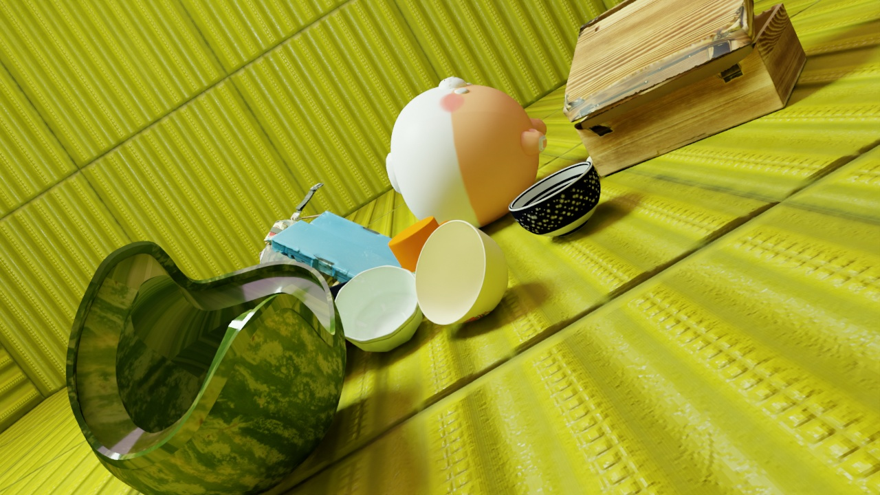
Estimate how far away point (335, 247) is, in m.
1.13
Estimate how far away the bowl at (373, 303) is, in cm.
79.8
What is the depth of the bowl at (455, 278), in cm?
72.3
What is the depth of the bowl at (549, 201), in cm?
82.0
